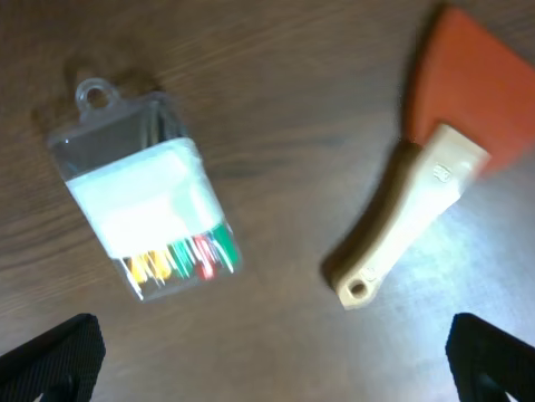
Operator: Dragging the container at x=128, y=160 to the right in the image: away from the centre or toward the centre?
Robot: toward the centre
Operator: Looking from the bottom of the picture upward, is the wooden handle seen earlier than the orange blade?
Robot: yes
Operator: If you pan a magnifier downward starting at the photo's top edge, which of the orange blade or the wooden handle does it pass over first?
Robot: the orange blade
Operator: What sign is the wooden handle's horizontal offset from centre if rightward counts as positive, negative or positive?
Robot: positive
